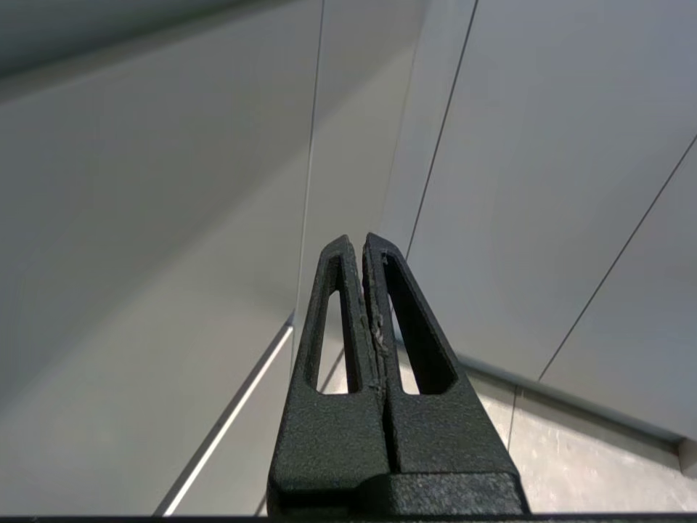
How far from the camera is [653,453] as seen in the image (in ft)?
3.258

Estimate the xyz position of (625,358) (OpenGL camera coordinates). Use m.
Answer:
(0.489, -0.172, -0.860)

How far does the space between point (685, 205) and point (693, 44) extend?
214mm

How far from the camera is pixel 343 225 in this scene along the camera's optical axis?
61.8 centimetres

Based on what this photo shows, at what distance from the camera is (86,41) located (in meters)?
0.195

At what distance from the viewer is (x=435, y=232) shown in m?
0.853

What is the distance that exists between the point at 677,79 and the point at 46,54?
0.684 meters

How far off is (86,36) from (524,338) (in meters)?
0.887

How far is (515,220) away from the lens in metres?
0.785

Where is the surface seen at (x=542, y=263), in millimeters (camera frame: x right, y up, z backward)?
(324, -4, -812)

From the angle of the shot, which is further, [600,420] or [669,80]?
[600,420]

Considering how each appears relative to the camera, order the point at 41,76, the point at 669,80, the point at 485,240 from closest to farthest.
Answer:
1. the point at 41,76
2. the point at 669,80
3. the point at 485,240

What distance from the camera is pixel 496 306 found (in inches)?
35.46

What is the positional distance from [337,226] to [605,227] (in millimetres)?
428

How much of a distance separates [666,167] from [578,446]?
0.602 metres

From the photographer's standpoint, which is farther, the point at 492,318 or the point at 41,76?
the point at 492,318

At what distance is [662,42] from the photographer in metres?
0.585

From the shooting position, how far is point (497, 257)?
2.748 ft

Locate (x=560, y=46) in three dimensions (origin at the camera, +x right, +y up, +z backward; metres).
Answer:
(0.270, 0.275, -0.623)

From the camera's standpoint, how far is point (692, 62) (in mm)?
587

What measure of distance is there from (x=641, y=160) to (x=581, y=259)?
18.1 cm

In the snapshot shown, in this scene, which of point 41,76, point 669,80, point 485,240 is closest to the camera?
point 41,76

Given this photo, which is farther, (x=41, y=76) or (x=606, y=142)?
(x=606, y=142)
